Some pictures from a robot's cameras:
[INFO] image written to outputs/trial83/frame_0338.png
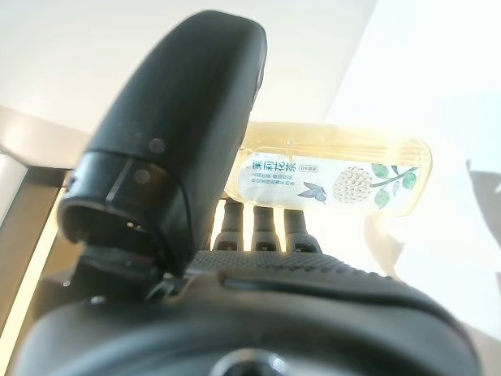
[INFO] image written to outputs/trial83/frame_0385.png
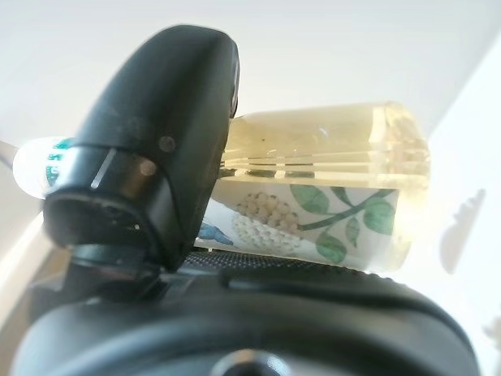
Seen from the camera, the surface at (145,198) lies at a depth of 5.2 centimetres.
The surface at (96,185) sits 4.9 centimetres from the camera.
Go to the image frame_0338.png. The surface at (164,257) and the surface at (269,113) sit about 41.8 centimetres from each other.
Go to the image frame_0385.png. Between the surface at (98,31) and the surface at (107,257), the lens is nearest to the surface at (107,257).
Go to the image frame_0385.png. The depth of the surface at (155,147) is 5.4 centimetres.
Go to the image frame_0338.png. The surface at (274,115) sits 44.9 centimetres from the camera.
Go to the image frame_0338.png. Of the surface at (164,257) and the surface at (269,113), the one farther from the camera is the surface at (269,113).
